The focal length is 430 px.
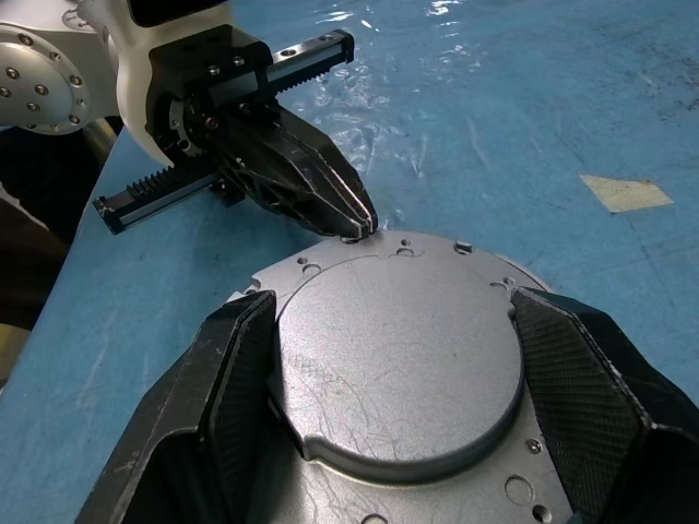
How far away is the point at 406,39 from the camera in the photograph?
354 mm

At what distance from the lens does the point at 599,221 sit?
0.587 feet

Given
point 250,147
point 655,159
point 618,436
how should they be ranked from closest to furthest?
point 618,436, point 250,147, point 655,159

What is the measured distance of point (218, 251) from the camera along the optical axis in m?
0.215

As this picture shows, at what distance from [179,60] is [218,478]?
13.7 centimetres

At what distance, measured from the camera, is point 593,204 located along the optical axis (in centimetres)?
18.7

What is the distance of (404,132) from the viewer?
0.260 metres

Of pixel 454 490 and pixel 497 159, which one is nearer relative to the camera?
pixel 454 490

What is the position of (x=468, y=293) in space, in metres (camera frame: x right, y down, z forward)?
(0.029, 0.007, 0.102)

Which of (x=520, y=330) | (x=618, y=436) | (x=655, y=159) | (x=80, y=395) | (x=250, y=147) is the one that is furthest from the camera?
(x=655, y=159)

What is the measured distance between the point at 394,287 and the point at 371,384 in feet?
0.088

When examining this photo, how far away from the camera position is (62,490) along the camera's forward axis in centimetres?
14.6

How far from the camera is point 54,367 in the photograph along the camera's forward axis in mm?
187

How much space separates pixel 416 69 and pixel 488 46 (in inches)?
2.30

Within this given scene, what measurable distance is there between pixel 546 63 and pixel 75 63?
10.87 inches

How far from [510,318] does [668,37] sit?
294 millimetres

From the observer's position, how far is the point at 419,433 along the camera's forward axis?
77 millimetres

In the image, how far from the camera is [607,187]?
193mm

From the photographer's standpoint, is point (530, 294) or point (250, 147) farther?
point (250, 147)

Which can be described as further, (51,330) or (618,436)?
(51,330)

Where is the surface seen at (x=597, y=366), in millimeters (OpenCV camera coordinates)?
(40, 16, 68)

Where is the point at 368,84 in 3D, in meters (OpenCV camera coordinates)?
(0.016, -0.131, 0.310)
